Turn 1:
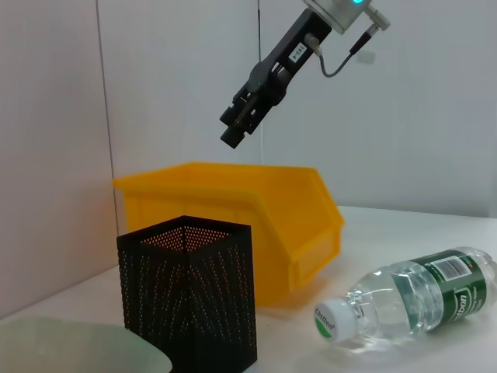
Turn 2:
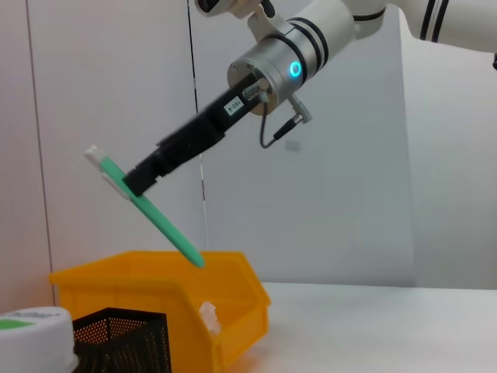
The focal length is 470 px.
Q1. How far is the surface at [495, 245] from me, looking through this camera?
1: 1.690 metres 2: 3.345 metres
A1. 1: 1.690 metres

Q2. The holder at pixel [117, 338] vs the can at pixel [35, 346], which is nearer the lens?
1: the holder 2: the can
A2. 2: the can

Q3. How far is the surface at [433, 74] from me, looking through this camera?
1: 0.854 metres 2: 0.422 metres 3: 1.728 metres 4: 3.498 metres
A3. 3: 1.728 metres

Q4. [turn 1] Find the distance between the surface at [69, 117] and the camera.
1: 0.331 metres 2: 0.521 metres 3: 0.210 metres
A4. 2: 0.521 metres

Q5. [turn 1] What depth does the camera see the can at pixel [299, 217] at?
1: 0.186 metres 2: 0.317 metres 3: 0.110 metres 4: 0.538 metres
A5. 4: 0.538 metres

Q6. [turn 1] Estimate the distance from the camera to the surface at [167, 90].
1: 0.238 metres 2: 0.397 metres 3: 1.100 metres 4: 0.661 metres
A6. 4: 0.661 metres

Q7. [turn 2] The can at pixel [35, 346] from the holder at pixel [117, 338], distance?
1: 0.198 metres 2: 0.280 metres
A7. 1: 0.198 metres

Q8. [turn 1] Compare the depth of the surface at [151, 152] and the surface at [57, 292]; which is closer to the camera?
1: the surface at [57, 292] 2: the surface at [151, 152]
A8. 1: the surface at [57, 292]

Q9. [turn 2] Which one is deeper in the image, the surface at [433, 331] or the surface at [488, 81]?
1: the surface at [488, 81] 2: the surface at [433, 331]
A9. 1: the surface at [488, 81]

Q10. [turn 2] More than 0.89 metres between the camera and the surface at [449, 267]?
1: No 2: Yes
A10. 2: Yes

